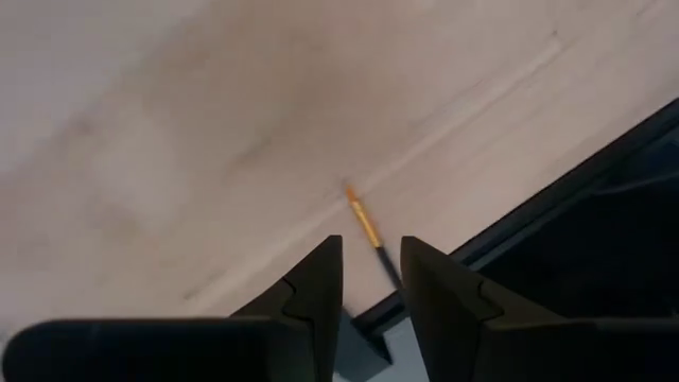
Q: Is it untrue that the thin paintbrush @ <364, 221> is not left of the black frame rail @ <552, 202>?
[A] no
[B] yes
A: B
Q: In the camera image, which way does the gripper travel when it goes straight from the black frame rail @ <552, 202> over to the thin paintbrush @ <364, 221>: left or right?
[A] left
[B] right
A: A
